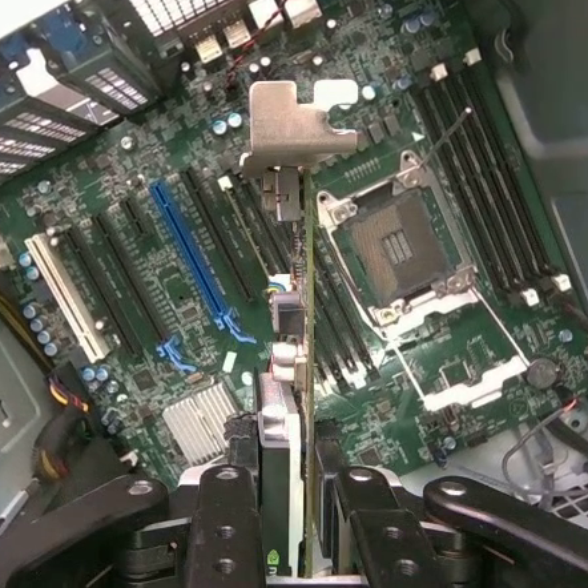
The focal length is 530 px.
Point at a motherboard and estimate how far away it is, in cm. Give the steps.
Pixel: (152, 253)
Endpoints: (80, 369), (517, 148)
Size in the image = sqrt((517 - 80)**2 + (369 - 148)**2) = 490 px
True size ~ 30.4 cm
Depth = focal length * true size / size in the image = 530 * 30.4 / 490 = 32.9 cm
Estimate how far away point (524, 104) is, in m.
0.297
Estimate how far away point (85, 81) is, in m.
0.227
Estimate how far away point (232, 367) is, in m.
0.337
